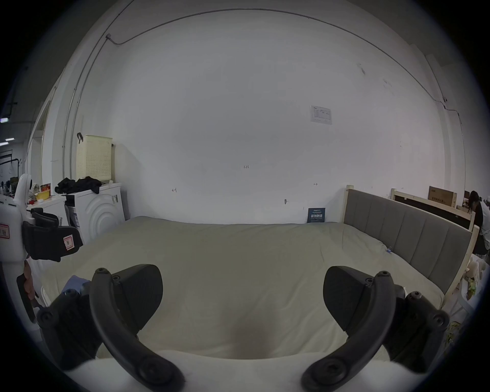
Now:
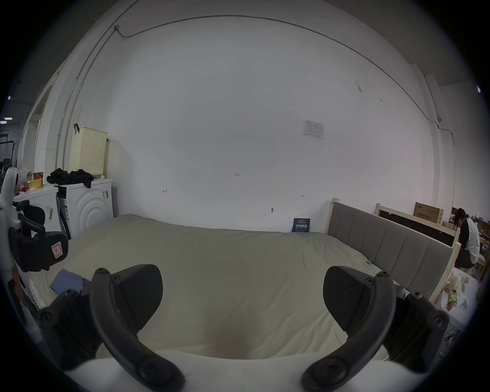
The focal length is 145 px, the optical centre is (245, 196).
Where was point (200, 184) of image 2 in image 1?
[209, 180]
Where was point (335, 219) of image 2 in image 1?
[351, 207]
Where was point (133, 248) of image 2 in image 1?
[144, 250]
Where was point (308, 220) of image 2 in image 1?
[323, 210]
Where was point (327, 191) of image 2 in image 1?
[340, 178]
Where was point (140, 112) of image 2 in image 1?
[143, 114]
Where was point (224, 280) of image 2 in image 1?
[239, 277]
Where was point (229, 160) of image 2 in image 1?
[237, 153]
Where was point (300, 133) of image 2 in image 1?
[307, 120]
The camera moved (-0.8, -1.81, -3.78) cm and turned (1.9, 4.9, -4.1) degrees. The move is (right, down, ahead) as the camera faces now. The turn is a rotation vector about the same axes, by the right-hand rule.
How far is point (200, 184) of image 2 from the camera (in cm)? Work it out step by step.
Same point in image 1: (209, 180)
Lens distortion: small
With the camera's turn undone = (209, 180) rotated by (-1.9, -4.9, 4.1) degrees = (197, 181)
Shift in x = 197 - 200 = -3 px, too small to triangulate
Depth by eye ~ 120.0 cm
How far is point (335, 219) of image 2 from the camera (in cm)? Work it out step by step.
Same point in image 1: (351, 207)
Lens distortion: too large to triangulate
Depth by eye ~ 113.7 cm
